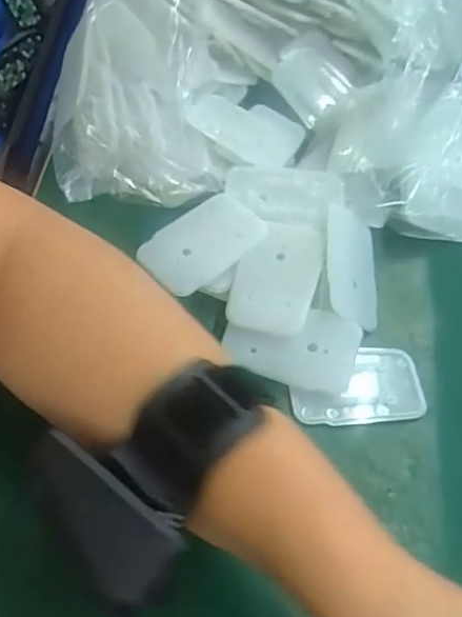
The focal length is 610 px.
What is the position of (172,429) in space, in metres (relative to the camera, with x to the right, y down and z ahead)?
(-0.020, 0.041, 0.204)

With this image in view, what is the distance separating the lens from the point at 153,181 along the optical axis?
0.377m

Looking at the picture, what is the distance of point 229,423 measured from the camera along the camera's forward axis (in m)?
0.203

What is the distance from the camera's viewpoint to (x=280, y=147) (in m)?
0.401

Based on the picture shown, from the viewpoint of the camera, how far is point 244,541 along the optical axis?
199mm

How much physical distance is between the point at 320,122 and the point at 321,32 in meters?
0.065

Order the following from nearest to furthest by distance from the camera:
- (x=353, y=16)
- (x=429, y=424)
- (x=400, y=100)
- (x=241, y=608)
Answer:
(x=241, y=608) → (x=429, y=424) → (x=400, y=100) → (x=353, y=16)

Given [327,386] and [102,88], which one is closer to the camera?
[327,386]

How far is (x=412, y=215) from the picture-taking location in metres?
0.377

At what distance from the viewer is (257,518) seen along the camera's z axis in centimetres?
19.4

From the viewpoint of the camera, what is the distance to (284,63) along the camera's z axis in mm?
441

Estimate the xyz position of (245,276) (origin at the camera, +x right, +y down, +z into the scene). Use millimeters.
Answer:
(7, -17, 338)

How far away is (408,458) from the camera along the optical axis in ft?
1.014

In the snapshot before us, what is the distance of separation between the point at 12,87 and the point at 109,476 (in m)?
0.577

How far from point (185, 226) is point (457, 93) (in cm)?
20.5

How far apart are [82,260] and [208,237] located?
0.120 metres

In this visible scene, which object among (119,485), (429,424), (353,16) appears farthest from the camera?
(353,16)

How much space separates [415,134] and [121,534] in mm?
287

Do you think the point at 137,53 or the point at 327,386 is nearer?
the point at 327,386

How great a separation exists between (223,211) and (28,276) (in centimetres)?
15.2

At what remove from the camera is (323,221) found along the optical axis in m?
0.358

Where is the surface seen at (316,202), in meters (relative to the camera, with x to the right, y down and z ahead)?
(0.047, -0.059, 0.363)

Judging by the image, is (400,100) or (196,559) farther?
(400,100)
